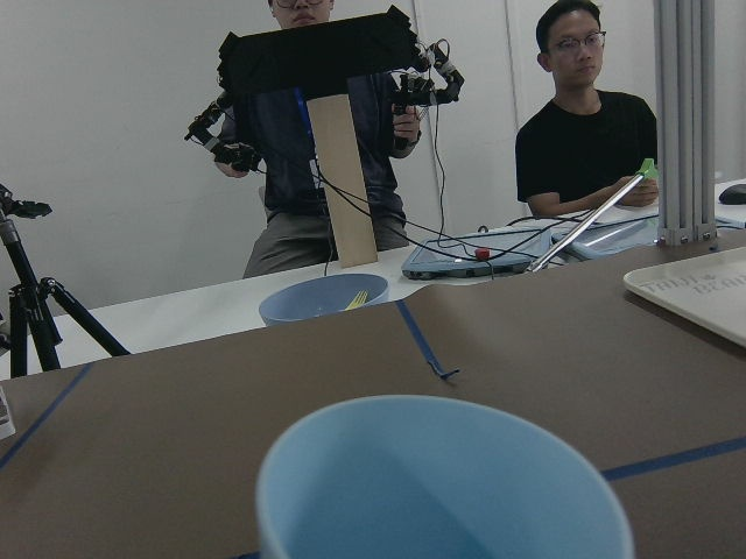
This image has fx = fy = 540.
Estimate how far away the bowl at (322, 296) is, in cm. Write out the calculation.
Real span ≈ 19.6 cm
Edges: (258, 309), (387, 282)
Apparent span = √((387 − 258)² + (309 − 282)²) = 132 px
Depth = focal length × real span ÷ apparent span = 540 × 19.6 ÷ 132 = 80.2 cm
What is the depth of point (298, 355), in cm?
59.4
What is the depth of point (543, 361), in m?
0.487
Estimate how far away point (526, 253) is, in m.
1.048
